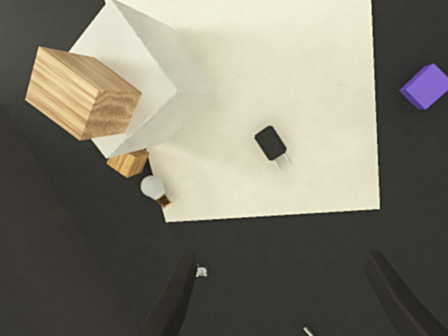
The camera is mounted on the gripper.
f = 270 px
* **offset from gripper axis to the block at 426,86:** 5.3 inches right / 1.7 inches up
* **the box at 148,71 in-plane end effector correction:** 3.5 inches left / 2.2 inches up
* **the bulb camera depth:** 12.5 inches
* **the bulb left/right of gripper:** Left
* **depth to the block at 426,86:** 8.8 inches
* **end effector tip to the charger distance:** 7.4 inches
